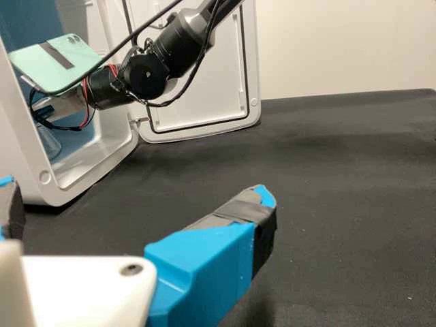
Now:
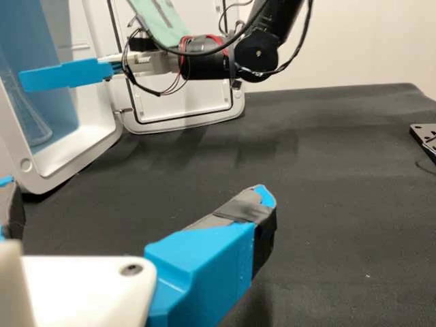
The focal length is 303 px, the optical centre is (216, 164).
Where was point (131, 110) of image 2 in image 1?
[147, 119]
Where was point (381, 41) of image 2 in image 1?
[400, 46]
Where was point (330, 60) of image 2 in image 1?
[347, 66]
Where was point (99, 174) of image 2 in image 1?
[116, 184]
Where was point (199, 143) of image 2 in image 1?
[216, 152]
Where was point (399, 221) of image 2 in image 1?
[433, 236]
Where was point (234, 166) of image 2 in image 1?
[252, 176]
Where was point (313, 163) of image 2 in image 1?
[336, 173]
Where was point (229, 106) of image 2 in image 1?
[245, 114]
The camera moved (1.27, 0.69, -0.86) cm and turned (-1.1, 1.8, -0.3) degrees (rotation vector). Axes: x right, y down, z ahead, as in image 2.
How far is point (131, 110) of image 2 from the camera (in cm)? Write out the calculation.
In image 1: (147, 119)
Lens distortion: small
With the camera's turn undone = (147, 119) rotated by (1.1, -1.8, 0.3) degrees = (137, 112)
Parallax in x = 137 − 131 = 6 px, too small to triangulate
Depth by eye ≈ 61.3 cm
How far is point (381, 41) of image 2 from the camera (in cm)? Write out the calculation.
In image 1: (400, 46)
Lens distortion: small
With the camera's turn undone = (400, 46) rotated by (1.1, -1.8, 0.3) degrees = (389, 42)
Parallax in x = 389 − 381 = 8 px, too small to triangulate
Depth by eye ≈ 71.1 cm
